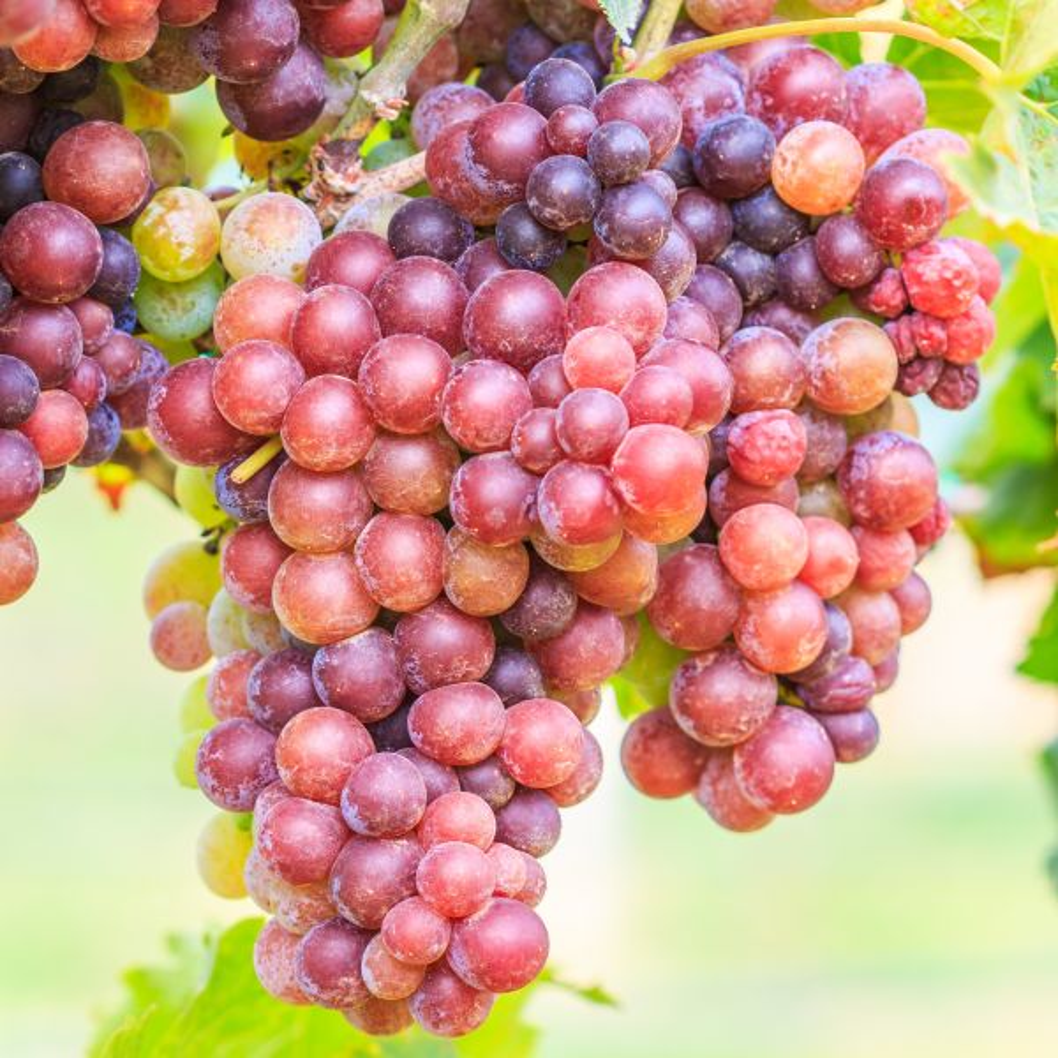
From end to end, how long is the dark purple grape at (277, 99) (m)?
0.018
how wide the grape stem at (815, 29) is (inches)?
0.1
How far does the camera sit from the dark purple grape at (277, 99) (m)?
0.388
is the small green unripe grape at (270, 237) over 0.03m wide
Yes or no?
No.
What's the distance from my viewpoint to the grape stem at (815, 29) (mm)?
398
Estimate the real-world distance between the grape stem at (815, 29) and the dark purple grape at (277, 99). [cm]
9.4
